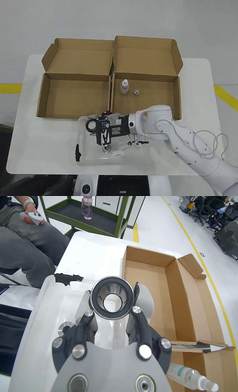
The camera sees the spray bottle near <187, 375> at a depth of 6.4 in.
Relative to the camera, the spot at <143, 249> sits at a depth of 13.5 in.
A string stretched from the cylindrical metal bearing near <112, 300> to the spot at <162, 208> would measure 143.5 in.
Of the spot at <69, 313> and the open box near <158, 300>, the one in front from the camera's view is the spot at <69, 313>.
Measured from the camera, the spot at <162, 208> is 98.7 in away.
